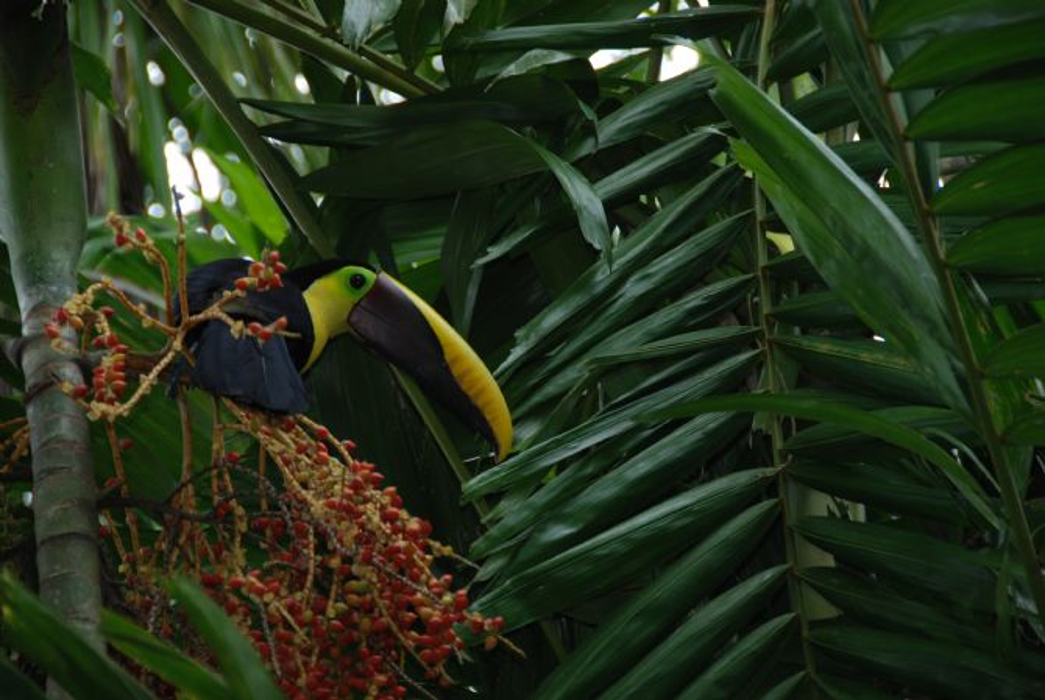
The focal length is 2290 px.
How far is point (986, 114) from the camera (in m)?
1.47
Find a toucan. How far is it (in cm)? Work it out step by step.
Pixel: (329, 318)
Edge pixels: (189, 309), (498, 387)
Apparent size = √((498 - 189)² + (387 - 309)²) = 319 px
True size ≈ 27.8 cm
Distance from the camera = focal length × true size / apparent size = 2290 × 27.8 / 319 = 199.6 cm
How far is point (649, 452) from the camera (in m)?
1.77
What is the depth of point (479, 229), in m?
2.03
